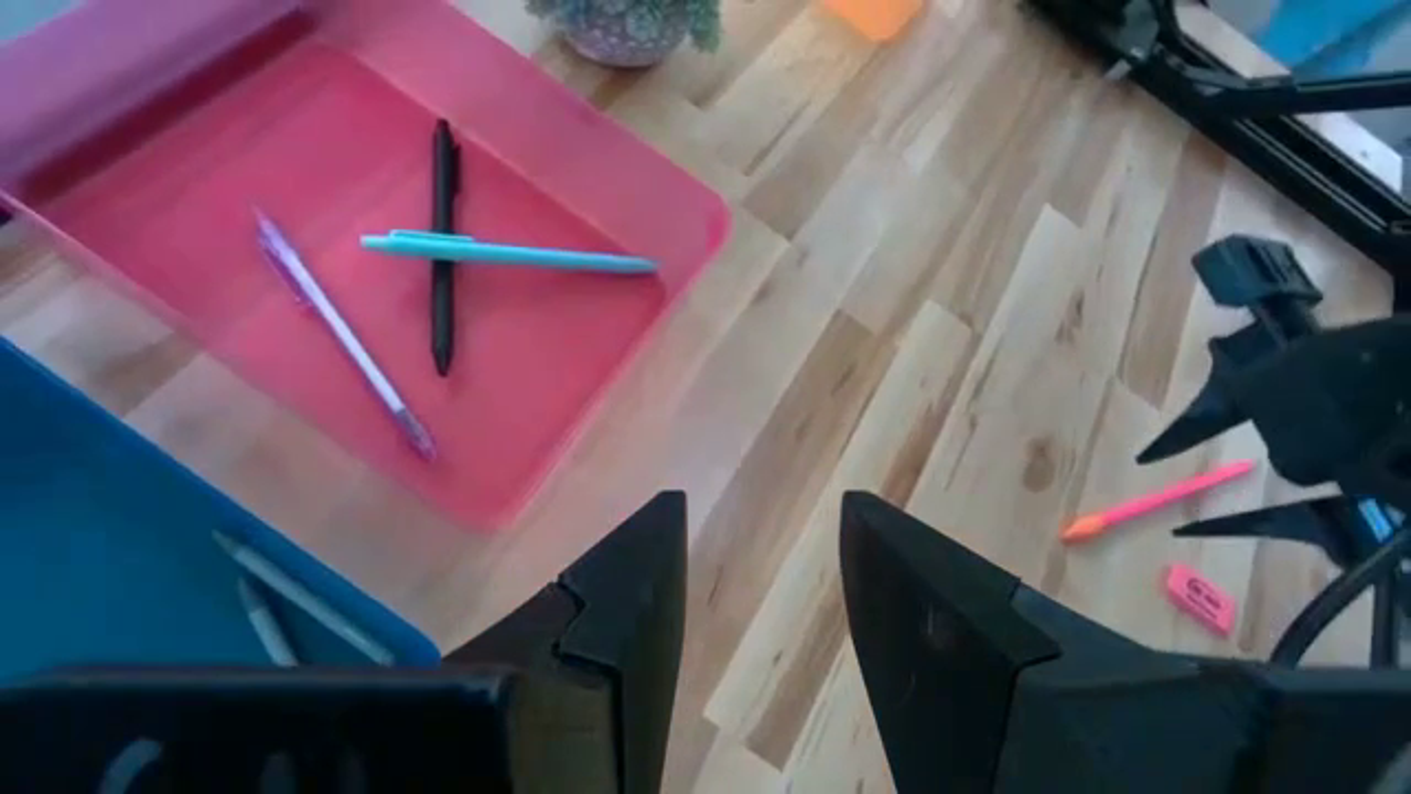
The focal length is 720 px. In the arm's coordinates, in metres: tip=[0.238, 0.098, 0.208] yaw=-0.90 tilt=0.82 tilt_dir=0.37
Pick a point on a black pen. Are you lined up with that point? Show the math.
Black pen: pixel (444, 144)
Spot straight below the gripper: (578, 654)
Gap right in the picture ≈ -0.090 m
Gap up in the picture ≈ 0.247 m
Picture right, in the arm's axes = (cos(yaw), sin(yaw)) = (cos(-0.90), sin(-0.90)) = (0.622, -0.783)
Picture up, in the arm's axes = (-sin(yaw), cos(yaw)) = (0.783, 0.622)
Move = gap right × picture right + gap up × picture up = -0.090 × (0.622, -0.783) + 0.247 × (0.783, 0.622) = (0.137, 0.224) m
Goal = tip + move = (0.238, 0.098) + (0.137, 0.224) = (0.375, 0.322) m
Distance to move = √(0.137² + 0.224²) = 0.263 m
Lined up (within 0.02 m)? 0.263 ≥ 0.02, so no
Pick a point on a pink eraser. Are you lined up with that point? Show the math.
Pink eraser: pixel (1193, 594)
Spot straight below the gripper: (578, 654)
Gap right in the picture ≈ 0.360 m
Gap up in the picture ≈ 0.040 m
Picture right, in the arm's axes = (cos(yaw), sin(yaw)) = (cos(-0.90), sin(-0.90)) = (0.622, -0.783)
Picture up, in the arm's axes = (-sin(yaw), cos(yaw)) = (0.783, 0.622)
Move = gap right × picture right + gap up × picture up = 0.360 × (0.622, -0.783) + 0.040 × (0.783, 0.622) = (0.255, -0.257) m
Goal = tip + move = (0.238, 0.098) + (0.255, -0.257) = (0.493, -0.159) m
Distance to move = √(0.255² + (-0.257)²) = 0.362 m
Lined up (within 0.02 m)? 0.362 ≥ 0.02, so no
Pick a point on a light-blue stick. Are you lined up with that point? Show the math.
Light-blue stick: pixel (404, 243)
Spot straight below the gripper: (578, 654)
Gap right in the picture ≈ -0.097 m
Gap up in the picture ≈ 0.177 m
Picture right, in the arm's axes = (cos(yaw), sin(yaw)) = (cos(-0.90), sin(-0.90)) = (0.622, -0.783)
Picture up, in the arm's axes = (-sin(yaw), cos(yaw)) = (0.783, 0.622)
Move = gap right × picture right + gap up × picture up = -0.097 × (0.622, -0.783) + 0.177 × (0.783, 0.622) = (0.078, 0.186) m
Goal = tip + move = (0.238, 0.098) + (0.078, 0.186) = (0.316, 0.284) m
Distance to move = √(0.078² + 0.186²) = 0.202 m
Lined up (within 0.02 m)? 0.202 ≥ 0.02, so no
